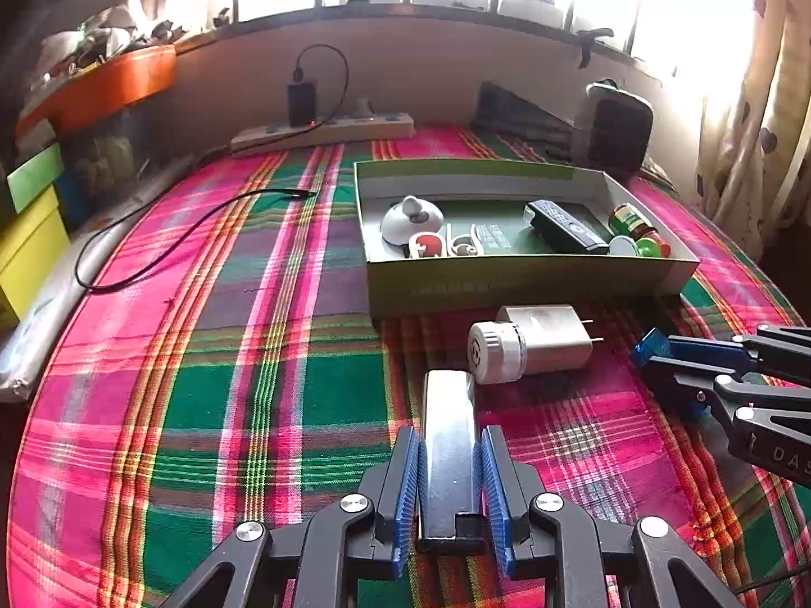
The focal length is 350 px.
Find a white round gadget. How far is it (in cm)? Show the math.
Position in the image: (411, 217)
Endpoints: (380, 230), (438, 208)
Apparent size = sqrt((438 - 380)^2 + (230 - 208)^2) = 62 px
Physical size: about 4.1 cm
Distance = focal length * physical size / apparent size = 350 * 4.1 / 62 = 23.1 cm
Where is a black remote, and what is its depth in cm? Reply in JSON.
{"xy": [554, 225], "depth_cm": 22.8}
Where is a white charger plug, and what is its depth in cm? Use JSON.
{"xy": [530, 339], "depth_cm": 15.4}
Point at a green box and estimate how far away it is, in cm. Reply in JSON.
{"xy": [504, 278], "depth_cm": 17.8}
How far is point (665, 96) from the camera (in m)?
0.472
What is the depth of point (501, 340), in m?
0.145
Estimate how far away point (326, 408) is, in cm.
14.3
